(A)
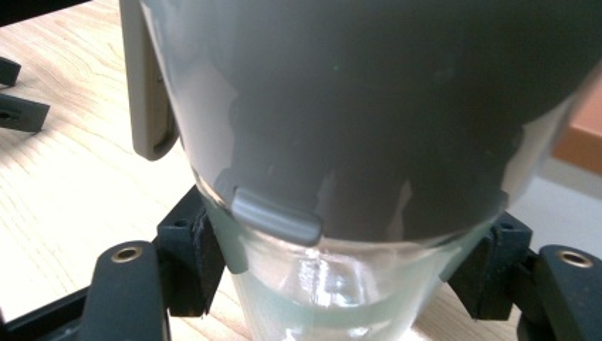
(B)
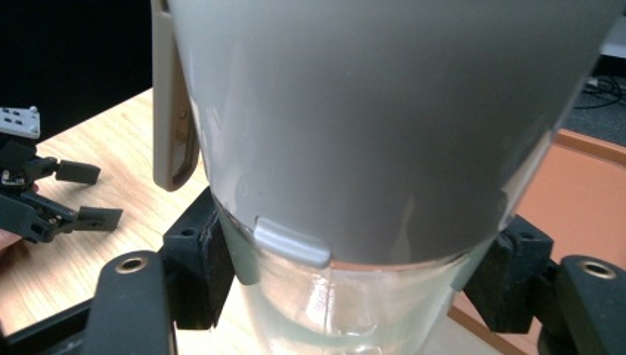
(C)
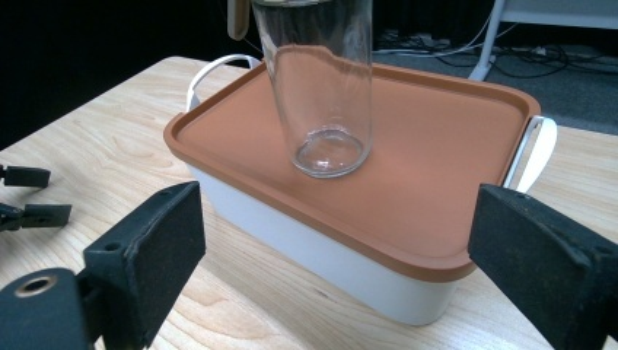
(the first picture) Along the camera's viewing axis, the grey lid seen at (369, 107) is 4.0 centimeters out.
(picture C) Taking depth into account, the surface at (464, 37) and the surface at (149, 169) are 185.3 centimeters apart.
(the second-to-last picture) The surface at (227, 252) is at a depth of 8.5 centimeters.
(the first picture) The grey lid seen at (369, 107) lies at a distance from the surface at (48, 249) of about 21.0 centimeters.
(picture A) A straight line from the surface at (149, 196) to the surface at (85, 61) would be 23.2 centimeters long.
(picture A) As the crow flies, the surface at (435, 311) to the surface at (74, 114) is 30.9 centimeters.
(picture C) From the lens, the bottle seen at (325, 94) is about 17.2 centimeters away.
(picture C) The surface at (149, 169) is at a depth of 39.7 centimeters.
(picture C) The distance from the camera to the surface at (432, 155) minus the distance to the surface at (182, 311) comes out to -4.1 centimeters.
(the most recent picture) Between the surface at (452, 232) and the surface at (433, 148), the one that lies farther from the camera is the surface at (433, 148).
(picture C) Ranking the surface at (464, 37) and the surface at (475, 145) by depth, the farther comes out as the surface at (464, 37).
